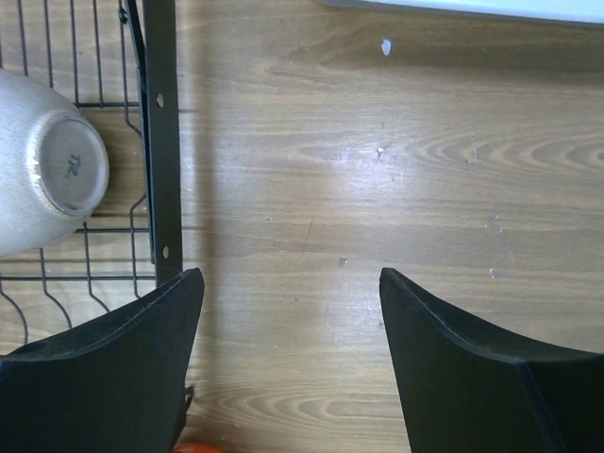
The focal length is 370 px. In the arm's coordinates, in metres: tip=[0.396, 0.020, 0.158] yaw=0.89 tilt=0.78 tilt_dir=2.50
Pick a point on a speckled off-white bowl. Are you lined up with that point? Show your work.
Speckled off-white bowl: at (53, 155)
Spot straight below the gripper: (304, 237)
Error right in the image ≈ -0.131 m
Error up in the image ≈ 0.056 m
Image right, in the arm's axes = (cos(yaw), sin(yaw)) = (cos(0.89), sin(0.89)) = (0.629, 0.777)
Image up, in the arm's axes = (-sin(yaw), cos(yaw)) = (-0.777, 0.629)
Move = error right × image right + error up × image up = -0.131 × (0.629, 0.777) + 0.056 × (-0.777, 0.629) = (-0.126, -0.067) m
New position = tip + move = (0.396, 0.020) + (-0.126, -0.067) = (0.270, -0.047) m
Distance to move = √((-0.126)² + (-0.067)²) = 0.143 m
Lined up (within 0.02 m)? 0.143 ≥ 0.02, so no
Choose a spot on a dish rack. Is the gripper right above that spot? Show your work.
Dish rack: at (91, 49)
Spot straight below the gripper: (304, 237)
Error right in the image ≈ -0.157 m
Error up in the image ≈ 0.144 m
Image right, in the arm's axes = (cos(yaw), sin(yaw)) = (cos(0.89), sin(0.89)) = (0.629, 0.777)
Image up, in the arm's axes = (-sin(yaw), cos(yaw)) = (-0.777, 0.629)
Move = error right × image right + error up × image up = -0.157 × (0.629, 0.777) + 0.144 × (-0.777, 0.629) = (-0.211, -0.031) m
New position = tip + move = (0.396, 0.020) + (-0.211, -0.031) = (0.185, -0.011) m
Distance to move = √((-0.211)² + (-0.031)²) = 0.213 m
Lined up (within 0.02 m)? 0.213 ≥ 0.02, so no
